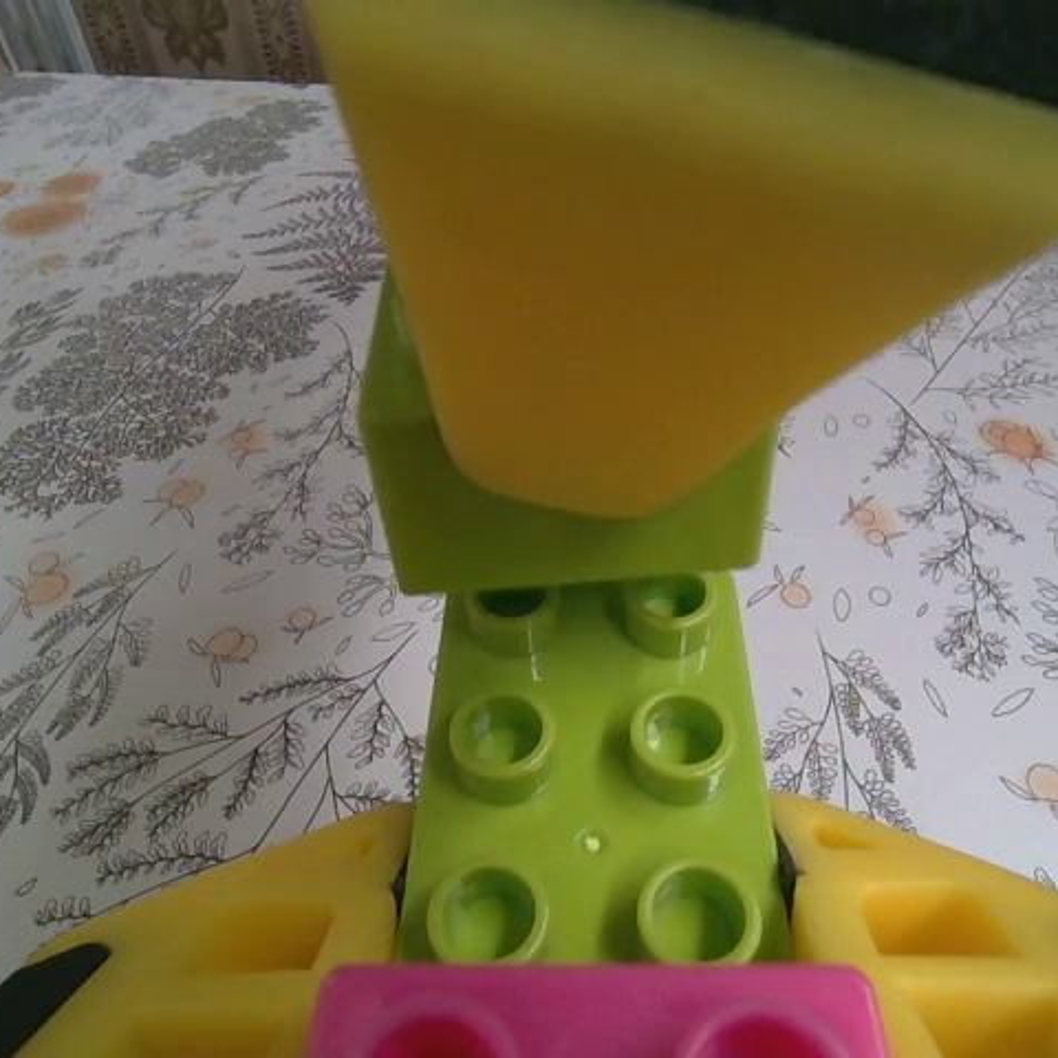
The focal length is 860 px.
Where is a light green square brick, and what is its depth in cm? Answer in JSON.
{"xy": [589, 532], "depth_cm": 7.1}
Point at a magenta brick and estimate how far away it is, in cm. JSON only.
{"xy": [600, 1021], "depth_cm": 5.3}
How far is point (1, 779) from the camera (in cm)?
19.7
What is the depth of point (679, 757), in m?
0.080
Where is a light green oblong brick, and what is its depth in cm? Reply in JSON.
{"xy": [600, 761], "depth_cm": 7.8}
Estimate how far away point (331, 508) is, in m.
0.262
